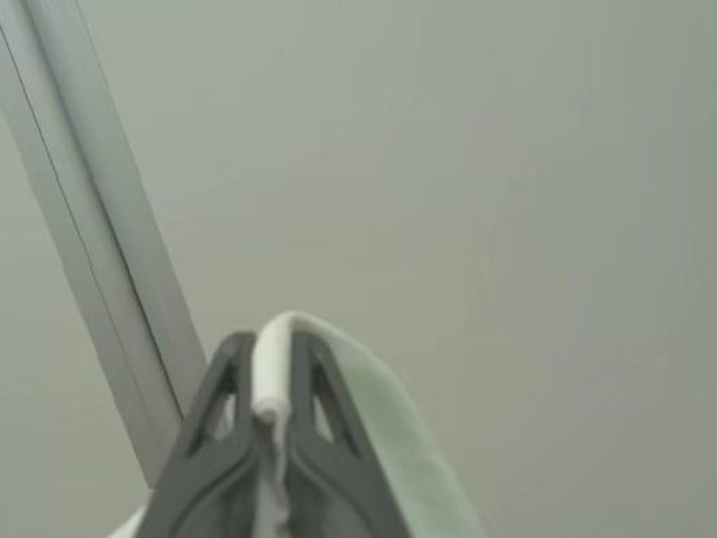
how far away is point (512,53) from the camera in this shot
Point (512,53) has a depth from the camera of 41.7 centimetres.
Report the depth value at point (450,342).
From the viewpoint of this photo, point (450,342) is 42.9 centimetres away.
For this image, determine the depth of point (302,230).
From where the picture was taken, point (302,230) is about 43.1 centimetres away.
the camera and point (650,239) less than 20 centimetres apart? (Y/N)
N
